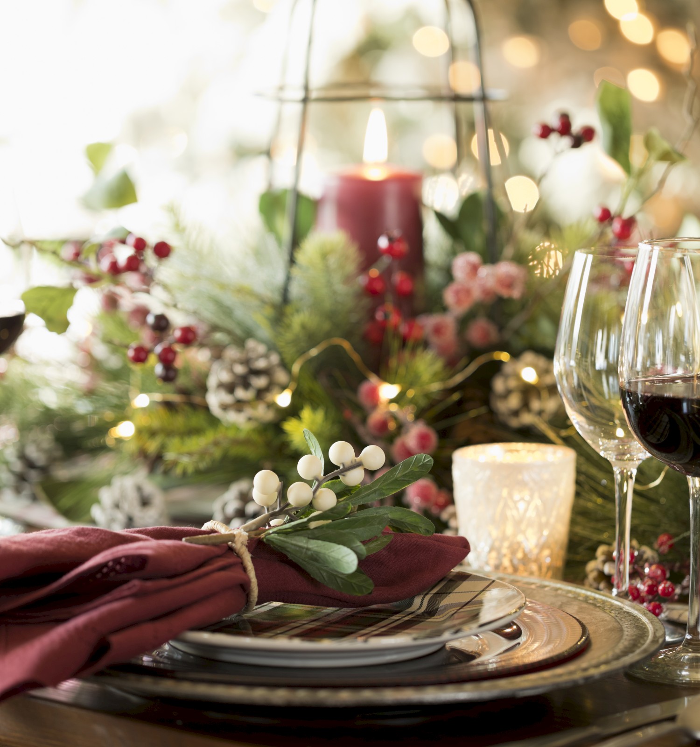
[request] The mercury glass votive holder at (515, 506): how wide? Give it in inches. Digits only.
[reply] 3.0
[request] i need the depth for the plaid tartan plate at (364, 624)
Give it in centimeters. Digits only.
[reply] 76.1
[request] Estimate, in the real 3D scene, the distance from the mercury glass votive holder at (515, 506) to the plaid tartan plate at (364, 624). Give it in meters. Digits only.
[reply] 0.221
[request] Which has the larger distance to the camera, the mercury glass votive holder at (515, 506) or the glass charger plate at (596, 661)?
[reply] mercury glass votive holder
